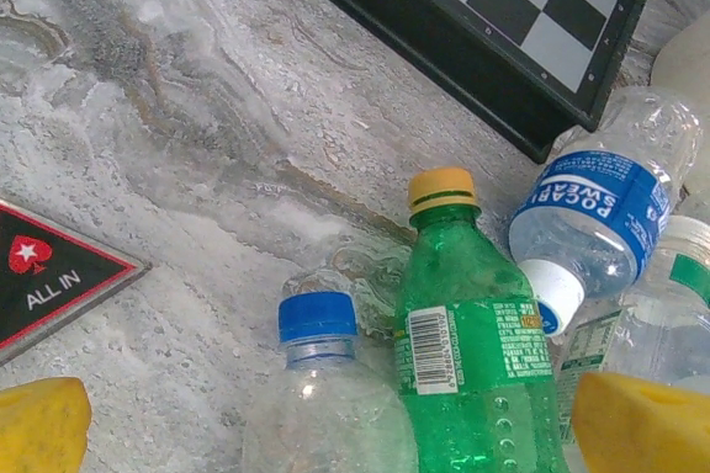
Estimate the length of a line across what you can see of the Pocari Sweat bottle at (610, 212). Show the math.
True size ≈ 6.2 cm
Edge pixels: (544, 169), (656, 243)
Apparent size = √((656 − 544)² + (243 − 169)²) = 134 px
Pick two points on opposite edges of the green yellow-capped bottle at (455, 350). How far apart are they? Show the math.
True size ≈ 5.8 cm
Edge pixels: (395, 361), (545, 335)
Apparent size = √((545 − 395)² + (361 − 335)²) = 152 px
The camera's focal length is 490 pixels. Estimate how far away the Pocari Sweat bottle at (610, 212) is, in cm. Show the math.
Depth = focal length × true size / apparent size = 490 × 6.2 / 134 = 22.7 cm
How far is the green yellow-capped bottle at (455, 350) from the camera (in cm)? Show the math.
Depth = focal length × true size / apparent size = 490 × 5.8 / 152 = 18.7 cm
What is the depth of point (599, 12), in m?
0.30
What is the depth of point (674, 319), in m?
0.22
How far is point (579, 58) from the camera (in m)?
0.28
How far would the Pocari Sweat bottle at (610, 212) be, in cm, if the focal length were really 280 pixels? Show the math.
Depth = focal length × true size / apparent size = 280 × 6.2 / 134 = 13.0 cm
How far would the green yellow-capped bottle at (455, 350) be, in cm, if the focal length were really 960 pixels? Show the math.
Depth = focal length × true size / apparent size = 960 × 5.8 / 152 = 36.6 cm
